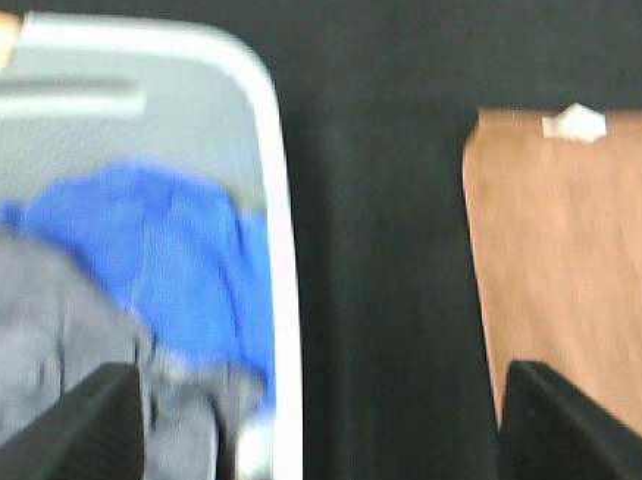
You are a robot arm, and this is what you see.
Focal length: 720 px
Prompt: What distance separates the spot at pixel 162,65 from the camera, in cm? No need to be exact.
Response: 35 centimeters

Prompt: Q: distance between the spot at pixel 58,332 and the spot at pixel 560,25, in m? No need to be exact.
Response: 0.41 meters

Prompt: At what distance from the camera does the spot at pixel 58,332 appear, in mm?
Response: 413 millimeters

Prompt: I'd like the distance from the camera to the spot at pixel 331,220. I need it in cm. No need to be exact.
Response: 50 centimeters

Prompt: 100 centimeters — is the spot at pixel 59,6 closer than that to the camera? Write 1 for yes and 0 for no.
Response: 1

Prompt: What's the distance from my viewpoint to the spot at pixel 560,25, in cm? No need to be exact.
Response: 54 centimeters

